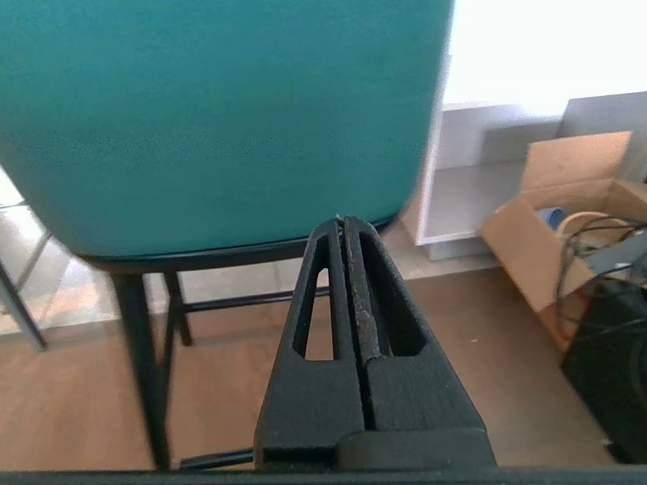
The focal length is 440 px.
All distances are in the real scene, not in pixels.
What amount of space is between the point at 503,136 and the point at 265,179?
4.078ft

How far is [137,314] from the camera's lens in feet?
1.658

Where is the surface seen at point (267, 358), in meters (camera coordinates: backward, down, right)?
(-0.999, 0.266, -0.129)

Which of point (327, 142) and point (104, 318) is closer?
point (327, 142)

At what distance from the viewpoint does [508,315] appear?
3.527 ft

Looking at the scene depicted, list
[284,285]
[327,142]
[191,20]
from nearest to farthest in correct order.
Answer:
[191,20] → [327,142] → [284,285]

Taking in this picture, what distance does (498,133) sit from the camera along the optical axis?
1.375 metres

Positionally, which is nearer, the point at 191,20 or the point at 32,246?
the point at 191,20

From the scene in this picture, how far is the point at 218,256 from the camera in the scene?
1.316 ft

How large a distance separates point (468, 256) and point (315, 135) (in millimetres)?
1013

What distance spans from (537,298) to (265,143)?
30.10 inches

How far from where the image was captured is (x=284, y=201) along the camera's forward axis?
0.365 meters

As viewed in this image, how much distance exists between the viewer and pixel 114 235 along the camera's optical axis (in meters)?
0.365

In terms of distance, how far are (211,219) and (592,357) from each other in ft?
2.648

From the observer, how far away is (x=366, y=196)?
1.274 feet

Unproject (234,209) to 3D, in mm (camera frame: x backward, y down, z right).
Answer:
(-361, -27, -74)

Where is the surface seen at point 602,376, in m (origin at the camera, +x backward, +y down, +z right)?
(-0.817, 0.249, 0.519)

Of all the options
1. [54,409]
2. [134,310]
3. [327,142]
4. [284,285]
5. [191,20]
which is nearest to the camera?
[191,20]

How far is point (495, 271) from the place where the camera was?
1.195m

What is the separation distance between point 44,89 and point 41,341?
3.143 feet

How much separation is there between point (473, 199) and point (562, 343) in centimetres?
45.3

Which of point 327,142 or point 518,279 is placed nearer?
point 327,142

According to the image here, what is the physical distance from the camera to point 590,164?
106.1 cm
